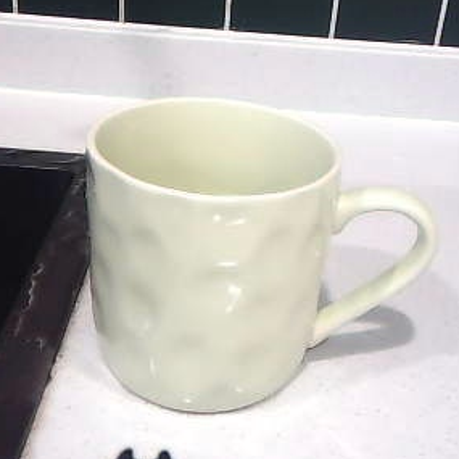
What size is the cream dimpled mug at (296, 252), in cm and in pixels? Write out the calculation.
Actual size ≈ 12.4 cm
Edge pixels: (90, 259), (433, 248)
Size in pixels = √((433 − 90)² + (259 − 248)²) = 343 px
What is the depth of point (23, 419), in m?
0.26
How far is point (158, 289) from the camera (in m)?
0.24
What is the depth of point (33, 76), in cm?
54.7
